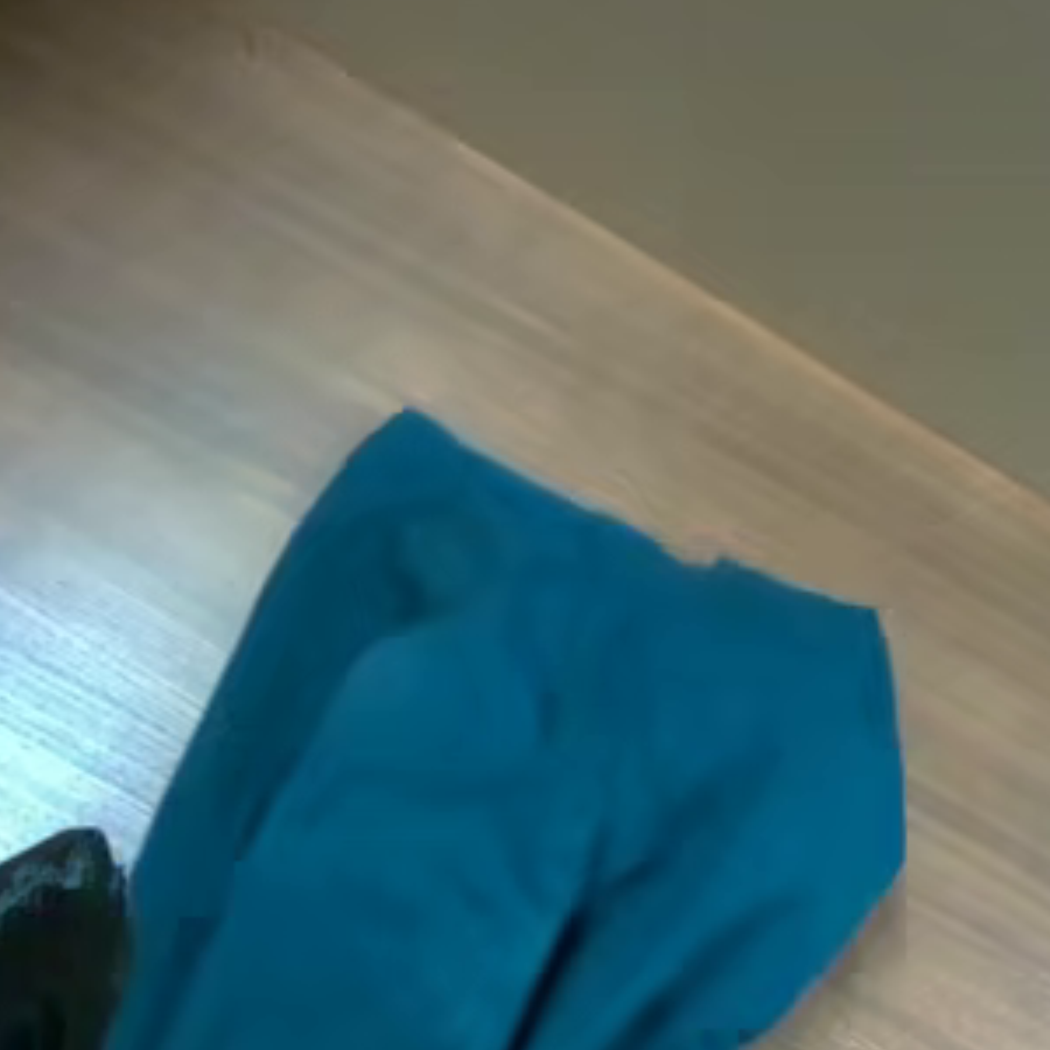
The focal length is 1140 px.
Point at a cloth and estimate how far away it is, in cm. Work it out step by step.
Location: (523, 855)
Edge pixels: (197, 732), (796, 996)
Apparent span = √((796 − 197)² + (996 − 732)²) = 655 px
Physical span ≈ 27.1 cm
Depth = focal length × physical span / apparent span = 1140 × 27.1 / 655 = 47.2 cm
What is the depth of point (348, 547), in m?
0.517
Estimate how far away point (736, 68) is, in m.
0.572
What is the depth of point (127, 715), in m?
0.458
